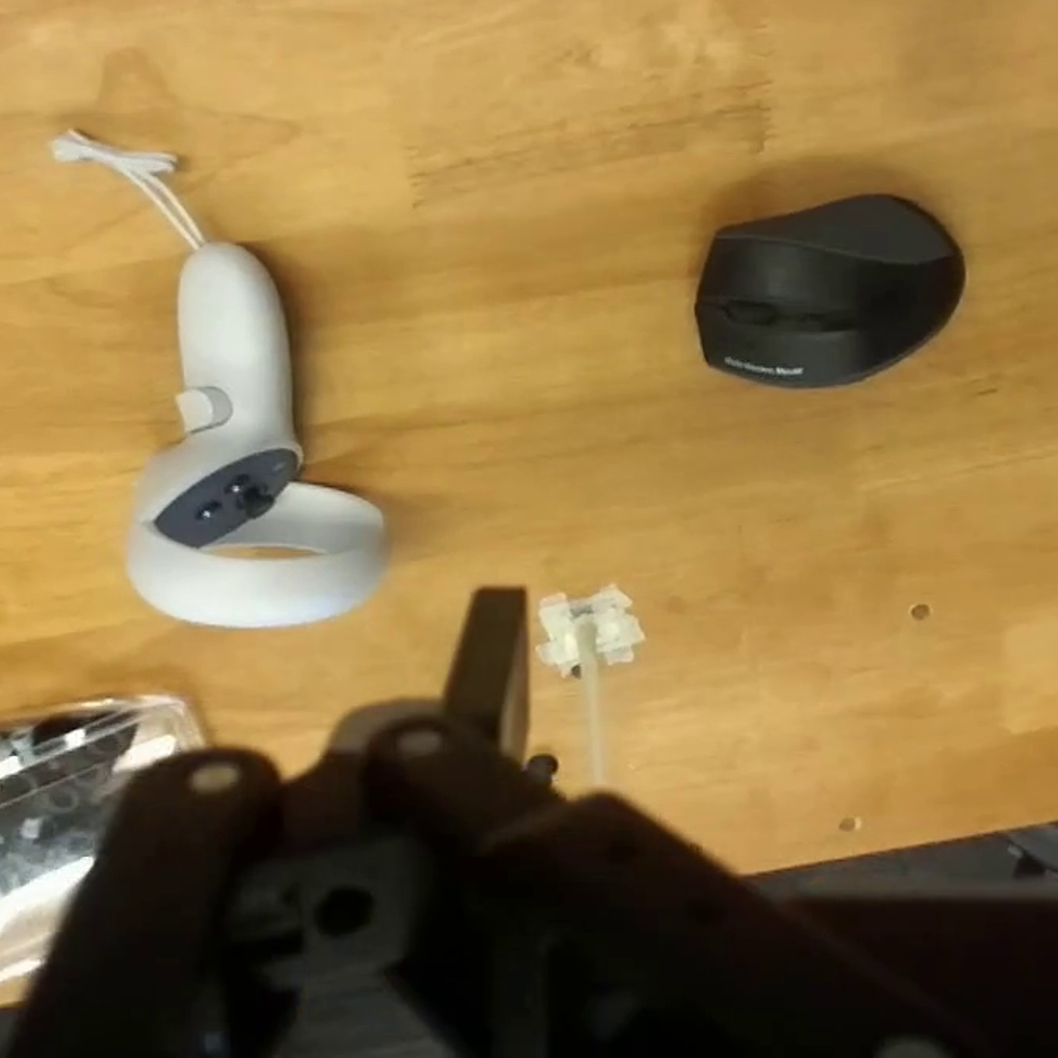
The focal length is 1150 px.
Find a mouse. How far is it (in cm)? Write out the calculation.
Location: (829, 277)
Edges: (697, 326), (963, 263)
Size in pixels = √((963 - 697)² + (326 - 263)²) = 273 px
True size ≈ 10.1 cm
Depth = focal length · true size / size in pixels = 1150 · 10.1 / 273 = 42.5 cm
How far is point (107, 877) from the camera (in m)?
0.094
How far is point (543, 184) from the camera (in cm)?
42.4
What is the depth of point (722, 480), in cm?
49.2
